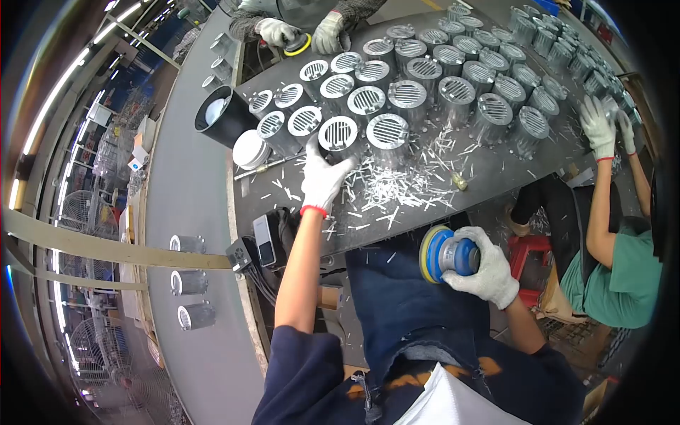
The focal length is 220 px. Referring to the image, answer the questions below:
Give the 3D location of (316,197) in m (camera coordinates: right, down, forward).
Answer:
(-0.038, -0.018, 0.407)

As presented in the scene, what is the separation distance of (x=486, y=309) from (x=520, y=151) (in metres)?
0.399

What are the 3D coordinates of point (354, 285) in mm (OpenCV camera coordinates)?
(53, 236, 628)

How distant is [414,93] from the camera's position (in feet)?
1.387

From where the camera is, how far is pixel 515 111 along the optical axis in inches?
13.97

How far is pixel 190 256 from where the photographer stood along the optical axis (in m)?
0.428

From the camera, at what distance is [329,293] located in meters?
1.179

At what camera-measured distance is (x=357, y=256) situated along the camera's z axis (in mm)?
662

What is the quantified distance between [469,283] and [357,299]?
37.0 centimetres

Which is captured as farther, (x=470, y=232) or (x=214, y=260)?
(x=214, y=260)

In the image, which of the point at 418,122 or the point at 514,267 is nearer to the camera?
the point at 418,122

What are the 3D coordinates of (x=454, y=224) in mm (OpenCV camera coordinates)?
(369, 53, 610)

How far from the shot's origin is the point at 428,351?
0.856 feet

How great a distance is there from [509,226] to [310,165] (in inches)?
47.63

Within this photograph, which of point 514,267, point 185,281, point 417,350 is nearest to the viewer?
point 417,350

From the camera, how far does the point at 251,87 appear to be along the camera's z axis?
2.587ft

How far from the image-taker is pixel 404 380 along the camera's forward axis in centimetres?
22.6

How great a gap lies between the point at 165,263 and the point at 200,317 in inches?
13.24

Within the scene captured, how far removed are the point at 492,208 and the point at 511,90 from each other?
3.068ft

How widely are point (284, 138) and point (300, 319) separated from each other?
43.5cm

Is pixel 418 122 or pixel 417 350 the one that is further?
pixel 418 122

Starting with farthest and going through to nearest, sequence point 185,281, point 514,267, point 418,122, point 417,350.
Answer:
point 514,267 → point 185,281 → point 418,122 → point 417,350

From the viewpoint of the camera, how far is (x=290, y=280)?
361 millimetres
